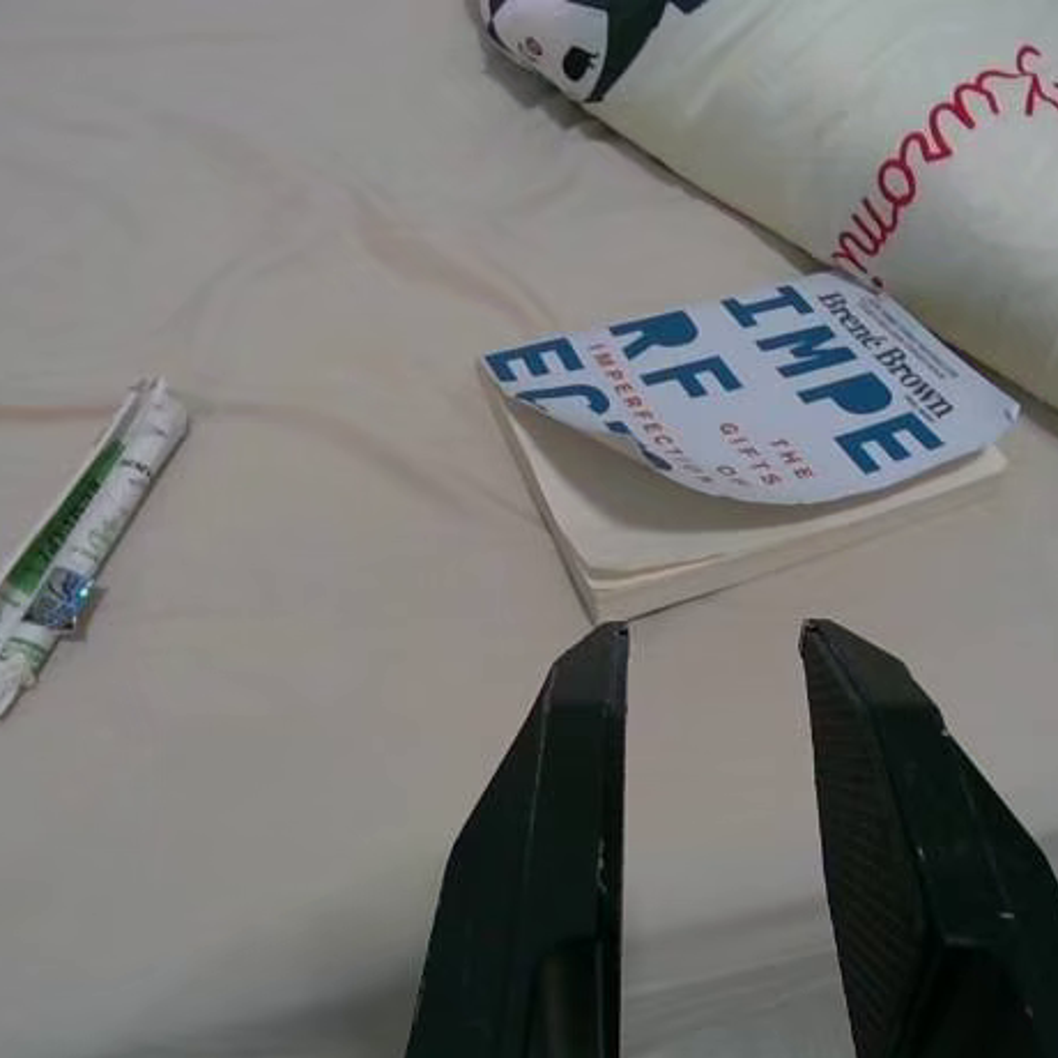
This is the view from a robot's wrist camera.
How long would the book be if I held it up to a ruler?
[A] 11.2 inches [B] 15.7 inches [C] 7.9 inches [D] 22.1 inches
-> [C] 7.9 inches
How far off is the book from whoever took this picture?
[A] 15.1 inches [B] 9.0 inches [C] 42.1 inches [D] 25.2 inches
-> [A] 15.1 inches
